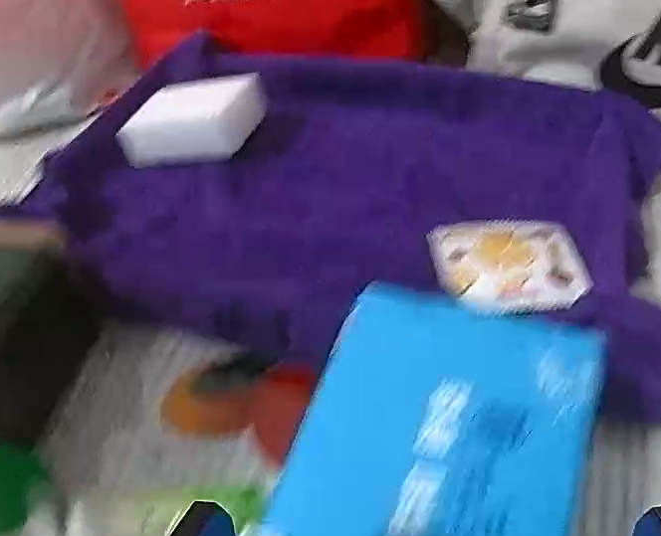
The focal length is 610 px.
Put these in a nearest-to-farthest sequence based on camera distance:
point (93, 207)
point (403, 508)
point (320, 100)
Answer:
point (403, 508) < point (93, 207) < point (320, 100)

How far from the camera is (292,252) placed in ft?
1.01

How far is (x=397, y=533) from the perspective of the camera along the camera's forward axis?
0.15 m

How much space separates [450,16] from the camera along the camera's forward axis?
430 millimetres

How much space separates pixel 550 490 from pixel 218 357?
0.559ft

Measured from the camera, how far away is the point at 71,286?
0.27 m

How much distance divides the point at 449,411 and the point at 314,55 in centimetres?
32.7

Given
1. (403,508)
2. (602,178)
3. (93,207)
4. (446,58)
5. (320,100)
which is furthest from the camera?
(446,58)

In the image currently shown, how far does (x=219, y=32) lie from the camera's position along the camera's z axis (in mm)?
436

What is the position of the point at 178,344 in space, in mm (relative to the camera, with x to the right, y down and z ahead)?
(-74, 35, 288)

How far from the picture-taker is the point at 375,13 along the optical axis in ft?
1.31

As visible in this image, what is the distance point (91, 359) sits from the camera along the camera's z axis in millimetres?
290

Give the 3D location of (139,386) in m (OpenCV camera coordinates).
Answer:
(-0.090, 0.053, 0.274)

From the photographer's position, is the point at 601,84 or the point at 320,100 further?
the point at 320,100

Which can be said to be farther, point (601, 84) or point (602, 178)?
point (601, 84)

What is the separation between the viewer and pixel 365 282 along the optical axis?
27.8 centimetres

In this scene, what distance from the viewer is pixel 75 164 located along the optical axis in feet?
1.21

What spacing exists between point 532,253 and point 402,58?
21.1 centimetres

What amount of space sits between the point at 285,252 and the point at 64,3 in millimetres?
310

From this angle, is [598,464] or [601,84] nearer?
[598,464]

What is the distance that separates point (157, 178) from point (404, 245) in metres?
0.17

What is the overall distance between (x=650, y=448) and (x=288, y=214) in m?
0.22

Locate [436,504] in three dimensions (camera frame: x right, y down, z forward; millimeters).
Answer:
(27, 63, 153)
